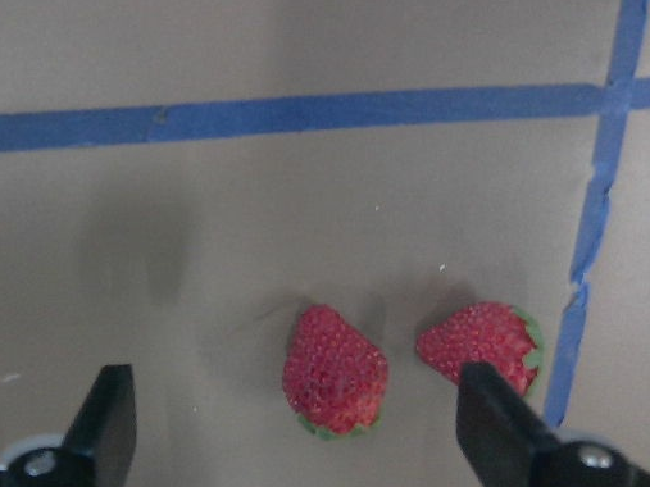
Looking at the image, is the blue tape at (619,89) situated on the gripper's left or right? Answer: right
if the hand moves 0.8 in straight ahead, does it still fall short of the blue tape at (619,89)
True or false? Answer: true
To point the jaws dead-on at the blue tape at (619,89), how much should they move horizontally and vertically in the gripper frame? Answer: right 3.9 in; up 3.1 in
